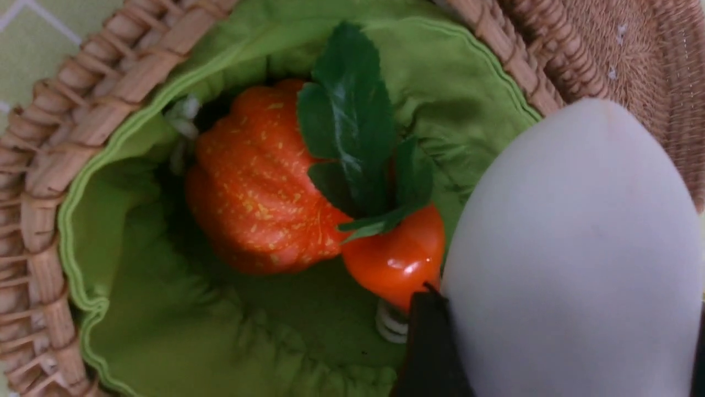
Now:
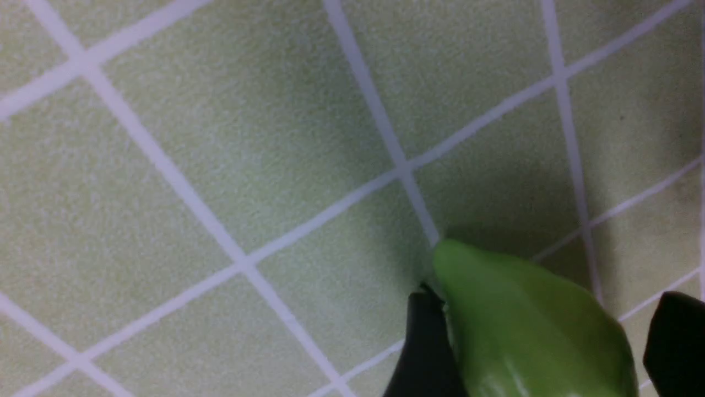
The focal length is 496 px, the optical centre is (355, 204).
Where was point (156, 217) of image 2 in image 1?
out of view
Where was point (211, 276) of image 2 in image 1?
out of view
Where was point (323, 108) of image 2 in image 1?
out of view
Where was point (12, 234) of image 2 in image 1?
out of view
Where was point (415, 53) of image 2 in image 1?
out of view
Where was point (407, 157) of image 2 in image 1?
out of view
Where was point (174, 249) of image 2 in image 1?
out of view
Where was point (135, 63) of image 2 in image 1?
out of view
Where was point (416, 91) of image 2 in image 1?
out of view
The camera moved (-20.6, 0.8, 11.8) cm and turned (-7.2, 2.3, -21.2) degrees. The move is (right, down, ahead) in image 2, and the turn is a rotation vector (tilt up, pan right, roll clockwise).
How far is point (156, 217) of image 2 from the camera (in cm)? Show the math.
In image 1: out of view, so can't triangulate
Depth ≈ 8.9 cm
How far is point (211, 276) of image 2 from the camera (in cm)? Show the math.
In image 1: out of view, so can't triangulate
Depth ≈ 9.8 cm
